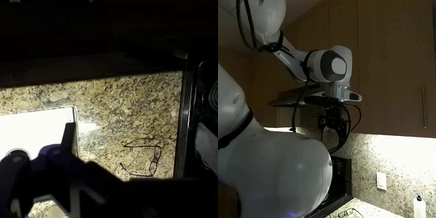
**Question:** Find the depth of the sink at x=22, y=133. (in millimeters)
**Answer:** 923 mm

**Question:** Work out how far the spot at pixel x=201, y=85 is from the camera's viewpoint. (in millimeters)
**Answer:** 818 mm

**Question:** Of the spot at pixel x=101, y=105 and the spot at pixel x=27, y=131, which sits deeper in the scene?
**Answer:** The spot at pixel x=27, y=131

**Question:** the spot at pixel x=4, y=166 vs the spot at pixel x=128, y=132, which is further away
**Answer:** The spot at pixel x=128, y=132

**Question:** So how far away from us is the spot at pixel x=189, y=115 in this picture? (in millimeters)
**Answer:** 877 mm

